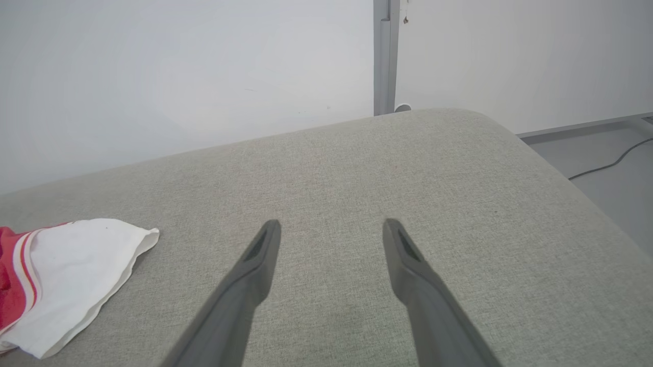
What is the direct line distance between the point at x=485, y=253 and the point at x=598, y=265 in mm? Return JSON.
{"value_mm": 86}
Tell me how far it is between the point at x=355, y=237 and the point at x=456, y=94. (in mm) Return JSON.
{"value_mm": 575}
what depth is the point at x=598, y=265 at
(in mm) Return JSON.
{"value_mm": 190}
